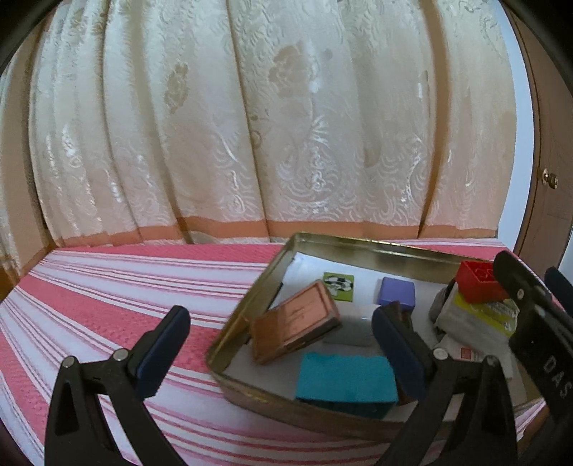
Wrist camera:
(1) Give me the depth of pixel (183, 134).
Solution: approx. 28.5 cm
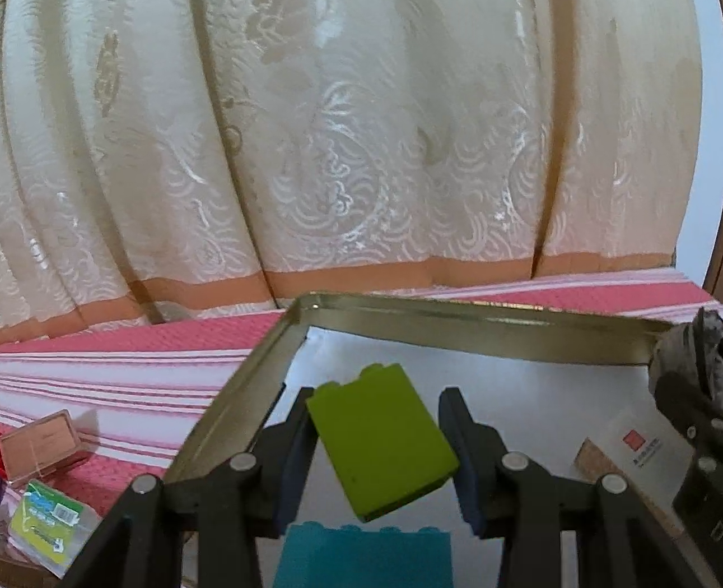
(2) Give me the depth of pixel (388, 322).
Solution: approx. 24.1 cm
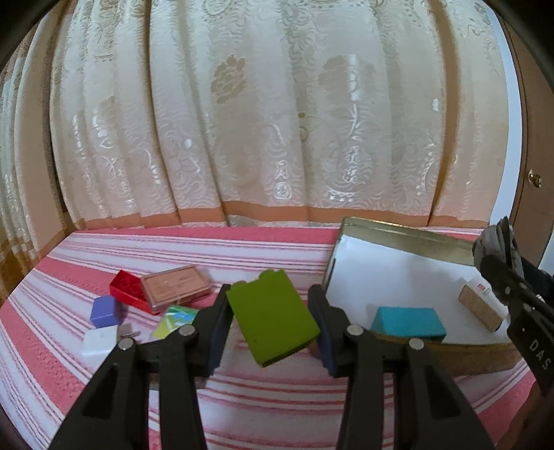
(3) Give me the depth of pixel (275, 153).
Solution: approx. 31.4 cm
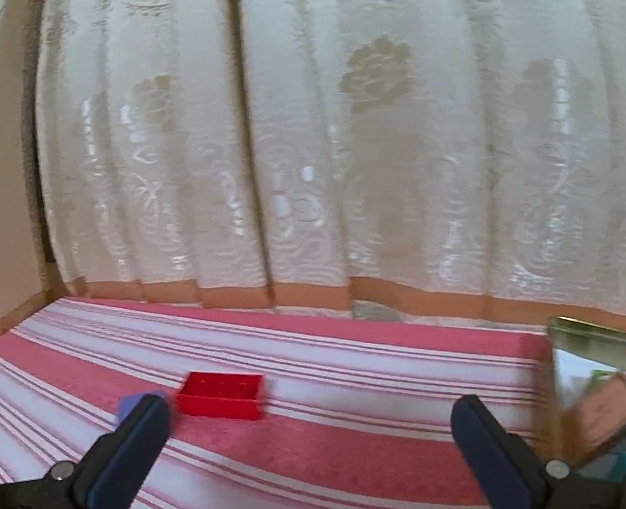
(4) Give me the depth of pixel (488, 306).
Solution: approx. 34.7 cm
